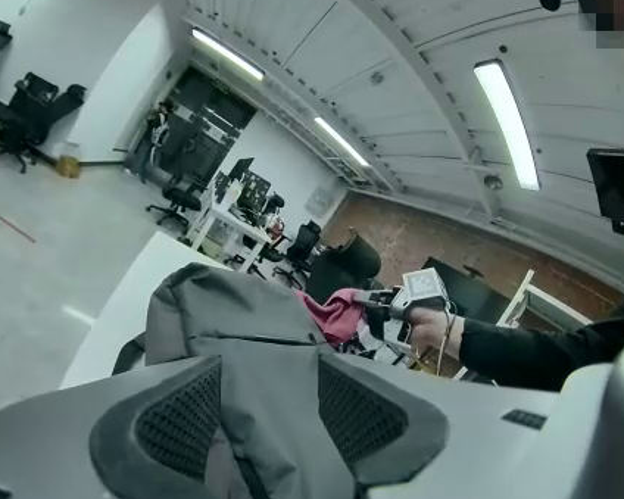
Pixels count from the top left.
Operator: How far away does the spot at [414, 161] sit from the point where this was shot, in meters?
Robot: Its depth is about 3.56m.
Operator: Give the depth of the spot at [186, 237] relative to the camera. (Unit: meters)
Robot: Approximately 2.59m.
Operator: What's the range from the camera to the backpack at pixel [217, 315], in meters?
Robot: It's 0.27m away.
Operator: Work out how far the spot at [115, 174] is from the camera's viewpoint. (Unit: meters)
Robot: Maybe 2.79m.
